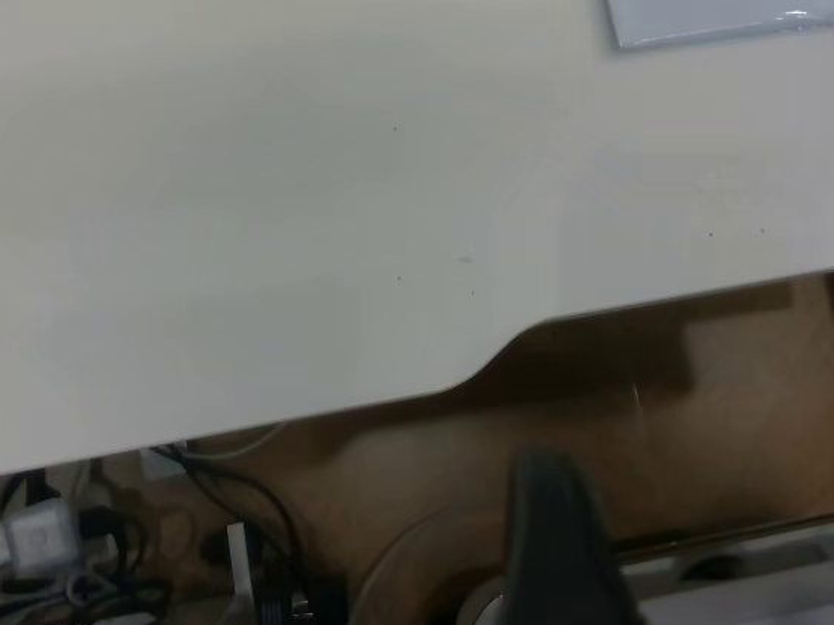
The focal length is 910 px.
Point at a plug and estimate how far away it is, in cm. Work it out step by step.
Position in the image: (29, 542)
Edge pixels: (8, 516), (32, 575)
Apparent size = sqrt((32 - 8)**2 + (575 - 516)**2) = 64 px
Actual size ~ 8.0 cm
Distance = focal length * actual size / apparent size = 910 * 8.0 / 64 = 113.8 cm
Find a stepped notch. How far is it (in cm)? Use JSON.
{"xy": [489, 362], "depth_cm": 44.2}
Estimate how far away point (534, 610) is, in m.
0.09
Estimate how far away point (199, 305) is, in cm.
44.0
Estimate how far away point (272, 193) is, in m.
0.45
